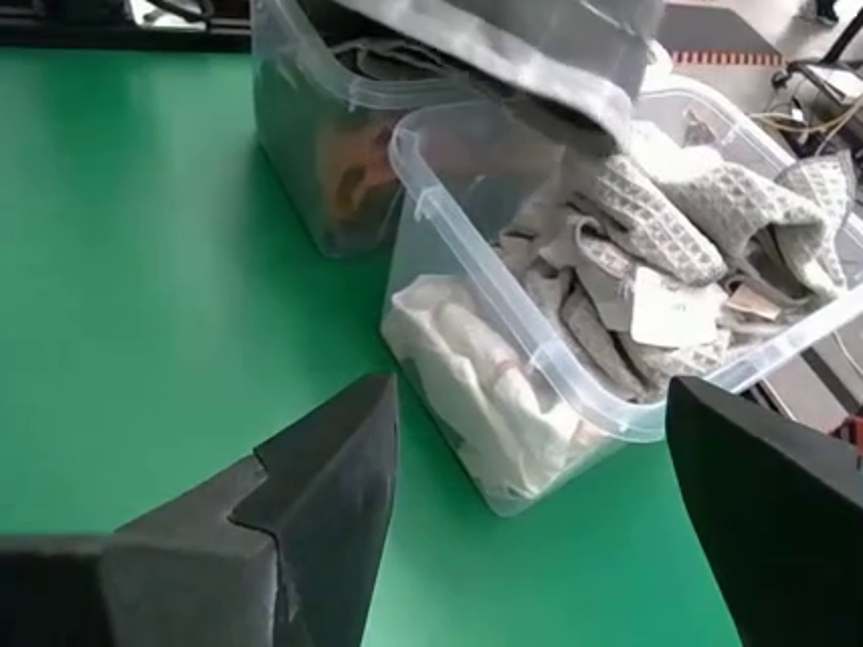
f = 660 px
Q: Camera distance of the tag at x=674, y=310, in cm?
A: It's roughly 23.7 cm from the lens.
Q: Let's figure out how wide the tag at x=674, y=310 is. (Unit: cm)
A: Approximately 2.3 cm.
